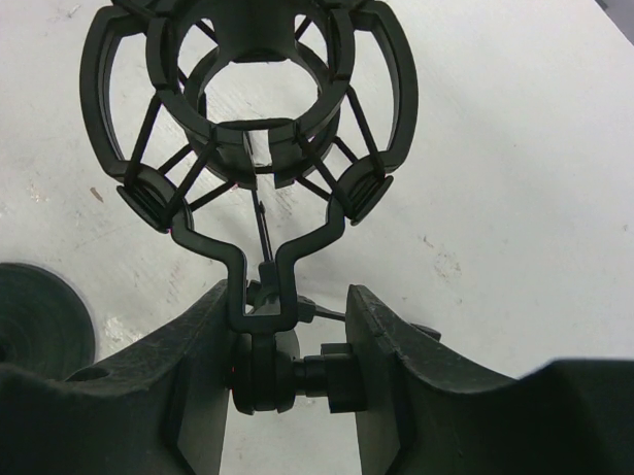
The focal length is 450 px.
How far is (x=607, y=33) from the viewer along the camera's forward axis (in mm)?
324

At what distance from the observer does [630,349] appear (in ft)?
1.076

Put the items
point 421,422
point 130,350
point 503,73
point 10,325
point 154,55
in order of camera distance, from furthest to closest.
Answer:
point 503,73 → point 10,325 → point 154,55 → point 130,350 → point 421,422

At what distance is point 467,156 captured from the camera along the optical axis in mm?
319

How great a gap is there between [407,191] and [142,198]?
0.225 metres

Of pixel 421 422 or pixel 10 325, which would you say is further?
pixel 10 325

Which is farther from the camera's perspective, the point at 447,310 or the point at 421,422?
the point at 447,310

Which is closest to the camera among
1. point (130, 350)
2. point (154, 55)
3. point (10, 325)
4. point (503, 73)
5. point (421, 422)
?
point (421, 422)

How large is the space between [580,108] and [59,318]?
39.0 centimetres

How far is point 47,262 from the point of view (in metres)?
0.300

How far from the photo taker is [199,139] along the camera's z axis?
0.399 feet

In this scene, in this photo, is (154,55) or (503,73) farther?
(503,73)

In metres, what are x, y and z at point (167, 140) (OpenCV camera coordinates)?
(-0.103, -0.067, 0.304)

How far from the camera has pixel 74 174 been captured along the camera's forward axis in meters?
0.301

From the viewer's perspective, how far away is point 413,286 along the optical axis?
317mm

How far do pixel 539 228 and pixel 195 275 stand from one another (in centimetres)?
24.5

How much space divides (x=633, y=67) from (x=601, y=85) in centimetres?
2.7

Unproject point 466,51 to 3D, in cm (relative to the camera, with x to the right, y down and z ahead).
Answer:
(10.5, -13.1, 31.7)

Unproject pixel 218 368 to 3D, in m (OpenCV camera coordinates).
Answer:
(-0.023, 0.030, 0.101)

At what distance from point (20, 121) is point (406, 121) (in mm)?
289

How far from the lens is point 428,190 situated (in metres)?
0.317

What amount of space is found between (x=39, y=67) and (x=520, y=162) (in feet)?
1.120

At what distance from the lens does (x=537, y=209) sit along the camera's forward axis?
322 mm
